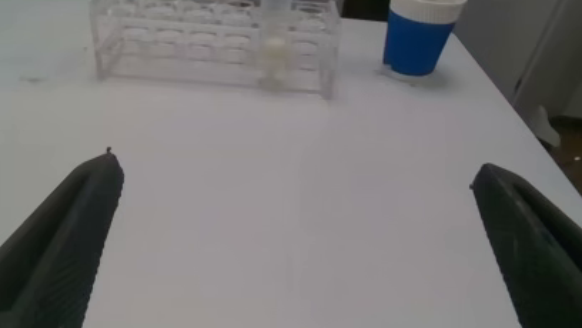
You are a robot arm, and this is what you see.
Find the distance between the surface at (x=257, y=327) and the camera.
I'd estimate 255 mm.
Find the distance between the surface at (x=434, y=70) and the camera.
I'd estimate 566 mm.
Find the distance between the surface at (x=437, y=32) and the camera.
I'd estimate 496 mm.
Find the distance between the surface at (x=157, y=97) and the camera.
I'd estimate 445 mm.
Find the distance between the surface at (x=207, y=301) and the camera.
I'd estimate 265 mm.
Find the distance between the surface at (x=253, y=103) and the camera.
I'd estimate 457 mm.
